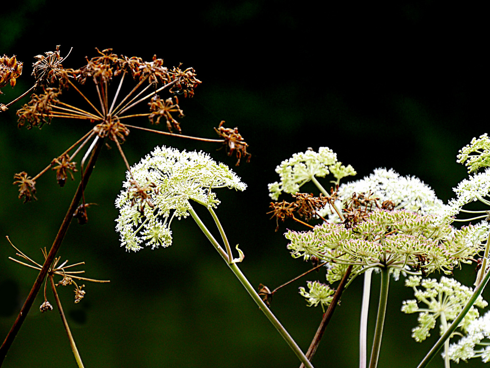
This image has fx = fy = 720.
Prompt: Please report the distance between the lens and point [407, 235].
Response: 47 cm.

Prompt: Please report the distance between the lens and the white flower umbel at [167, 193].
Response: 48 cm.

Prompt: Please report the distance between the lens and the green stem at [277, 326].
Response: 49 cm.

Prompt: Please report the distance between the lens and the dried seed head at [233, 143].
Response: 43 cm.

